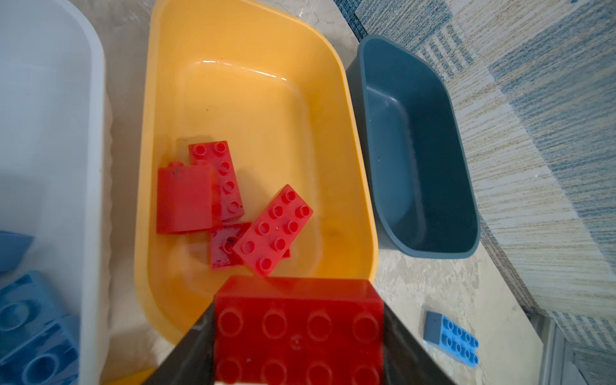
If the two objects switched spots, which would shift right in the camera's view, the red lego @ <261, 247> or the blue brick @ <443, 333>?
the red lego
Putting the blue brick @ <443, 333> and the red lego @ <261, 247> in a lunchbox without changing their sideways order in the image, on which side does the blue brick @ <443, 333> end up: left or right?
right
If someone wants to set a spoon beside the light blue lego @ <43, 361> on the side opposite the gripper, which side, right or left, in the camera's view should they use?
left
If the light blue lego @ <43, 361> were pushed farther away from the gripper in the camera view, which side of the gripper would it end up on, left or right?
left
